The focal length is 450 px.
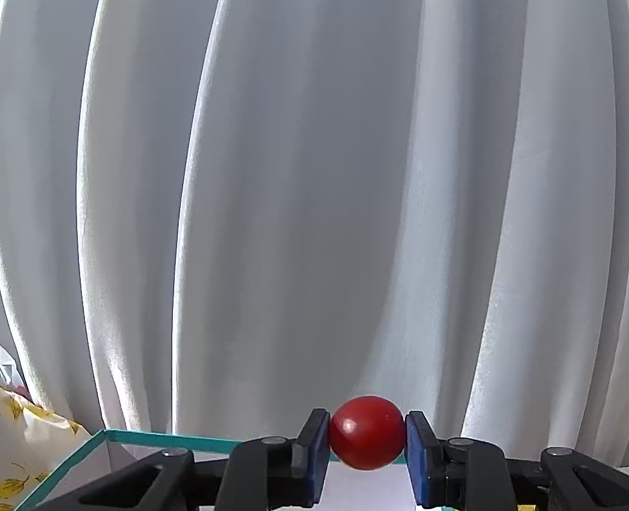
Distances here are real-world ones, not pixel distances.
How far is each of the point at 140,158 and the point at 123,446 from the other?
292mm

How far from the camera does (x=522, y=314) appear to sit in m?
0.44

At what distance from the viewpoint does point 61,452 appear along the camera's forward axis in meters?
0.42

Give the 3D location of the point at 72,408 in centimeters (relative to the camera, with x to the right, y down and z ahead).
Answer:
(-34.0, 19.6, 53.0)

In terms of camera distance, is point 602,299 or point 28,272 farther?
point 28,272

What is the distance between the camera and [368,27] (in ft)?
1.45

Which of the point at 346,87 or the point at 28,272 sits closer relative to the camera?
the point at 346,87

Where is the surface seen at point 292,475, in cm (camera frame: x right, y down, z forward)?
(-0.6, 4.7, 9.0)

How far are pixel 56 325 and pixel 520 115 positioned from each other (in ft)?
2.02

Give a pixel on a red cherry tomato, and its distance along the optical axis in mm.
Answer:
[367, 433], 123 mm

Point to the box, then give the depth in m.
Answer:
(143, 439), 0.347 m

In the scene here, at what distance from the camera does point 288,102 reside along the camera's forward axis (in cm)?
44.6

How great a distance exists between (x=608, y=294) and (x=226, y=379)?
1.452 ft

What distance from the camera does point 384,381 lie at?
19.00 inches

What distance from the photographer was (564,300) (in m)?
0.43

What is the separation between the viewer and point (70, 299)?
1.726 feet

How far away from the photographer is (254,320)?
1.557 ft

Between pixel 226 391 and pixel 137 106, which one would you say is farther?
pixel 226 391

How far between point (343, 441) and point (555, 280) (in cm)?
39.3
